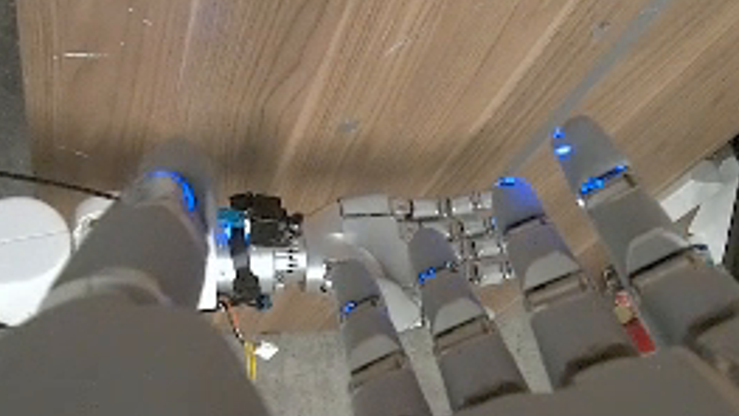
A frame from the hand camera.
Q: Which is nearest the camera out of the spot at pixel column 734, row 60 and the spot at pixel column 670, row 153?
(A) the spot at pixel column 670, row 153 (B) the spot at pixel column 734, row 60
A: (B) the spot at pixel column 734, row 60
Q: The spot at pixel column 543, row 181 vs the spot at pixel column 470, row 43: is the first one farther from the camera?
(A) Yes (B) No
A: (A) Yes
Q: Need depth of the spot at pixel column 136, row 21 from the camera.
(A) 0.210 meters (B) 0.438 meters (C) 0.100 meters (D) 0.916 meters
A: (B) 0.438 meters
Q: Estimate depth: the spot at pixel column 276, row 386.
(A) 0.630 meters (B) 0.938 meters
A: (B) 0.938 meters
Q: Quick one: depth of the spot at pixel column 729, row 32?
(A) 0.270 meters (B) 0.572 meters (C) 0.127 meters
A: (B) 0.572 meters
